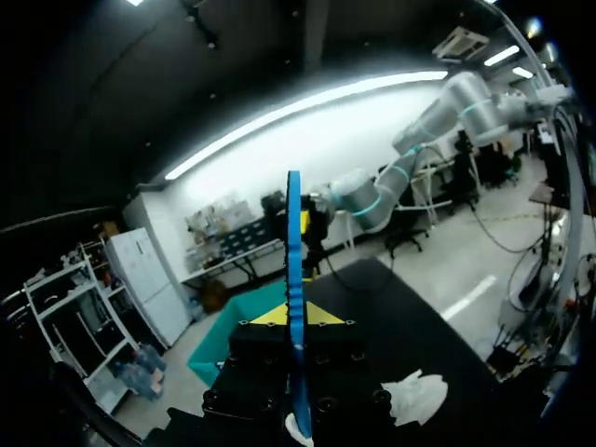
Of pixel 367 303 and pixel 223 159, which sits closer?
pixel 367 303

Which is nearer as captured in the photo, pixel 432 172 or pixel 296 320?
pixel 296 320

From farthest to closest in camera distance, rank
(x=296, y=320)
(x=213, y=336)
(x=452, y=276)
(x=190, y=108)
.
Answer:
(x=190, y=108)
(x=452, y=276)
(x=213, y=336)
(x=296, y=320)

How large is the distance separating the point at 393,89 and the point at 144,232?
5133mm

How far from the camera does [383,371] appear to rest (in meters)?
0.339

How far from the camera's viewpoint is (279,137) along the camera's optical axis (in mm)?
2940

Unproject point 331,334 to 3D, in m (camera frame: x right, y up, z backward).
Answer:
(0.014, -0.047, -0.078)

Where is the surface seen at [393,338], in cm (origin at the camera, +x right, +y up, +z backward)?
(24.9, -29.0, -42.1)

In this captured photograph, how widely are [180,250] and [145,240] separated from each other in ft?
2.459

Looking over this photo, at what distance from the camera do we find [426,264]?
1795mm

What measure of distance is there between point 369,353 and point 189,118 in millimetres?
3691

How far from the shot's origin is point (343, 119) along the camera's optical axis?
112.23 inches

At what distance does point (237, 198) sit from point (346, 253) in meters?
1.980

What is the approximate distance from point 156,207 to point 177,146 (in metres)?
1.185

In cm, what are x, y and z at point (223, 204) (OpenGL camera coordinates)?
(-130.6, 42.3, -316.7)

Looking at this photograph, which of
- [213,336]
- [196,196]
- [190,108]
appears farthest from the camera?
[196,196]

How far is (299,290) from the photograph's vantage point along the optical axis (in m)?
0.101

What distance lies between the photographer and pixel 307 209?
13.90 inches

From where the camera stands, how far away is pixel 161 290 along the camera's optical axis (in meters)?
2.497

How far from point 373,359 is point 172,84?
326.2 cm

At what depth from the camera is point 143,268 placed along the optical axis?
2306mm

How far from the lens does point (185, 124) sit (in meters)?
2.603

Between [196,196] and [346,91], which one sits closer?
[346,91]
